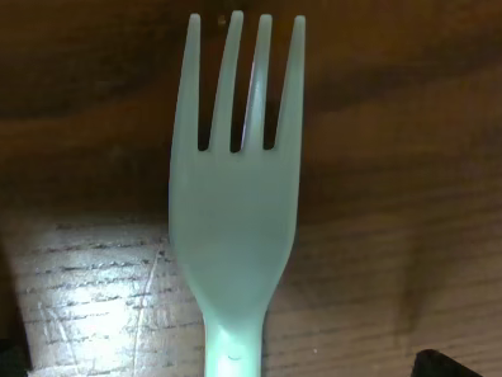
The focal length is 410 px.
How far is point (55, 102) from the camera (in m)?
0.078
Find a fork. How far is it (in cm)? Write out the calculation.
Pixel: (233, 189)
Opposite edges: (170, 231), (293, 238)
Apparent span = sqrt((293 - 170)^2 + (238 - 231)^2) = 123 px
True span ≈ 2.6 cm
Depth = focal length * true span / apparent span = 410 * 2.6 / 123 = 8.7 cm
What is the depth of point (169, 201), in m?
0.084
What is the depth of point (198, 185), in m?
0.082
